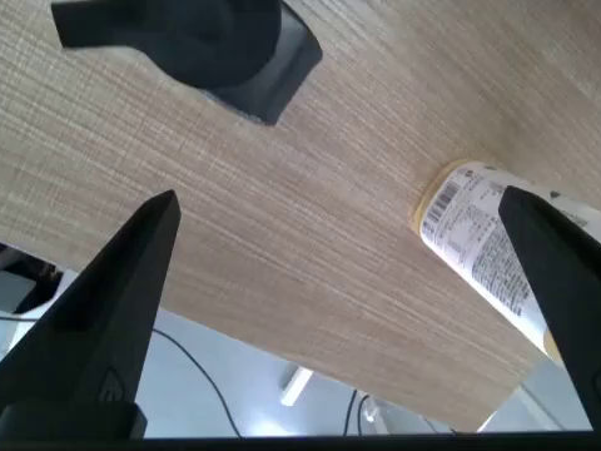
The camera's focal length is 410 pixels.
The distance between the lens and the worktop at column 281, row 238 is 25.9 centimetres.
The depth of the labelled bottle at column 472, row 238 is 22.5 centimetres.
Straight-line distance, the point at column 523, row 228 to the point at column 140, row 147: 18.9 centimetres.
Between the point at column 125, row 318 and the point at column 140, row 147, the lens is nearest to the point at column 125, row 318.
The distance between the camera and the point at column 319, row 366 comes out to 30.6 centimetres.
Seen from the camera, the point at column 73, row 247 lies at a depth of 23.4 centimetres.
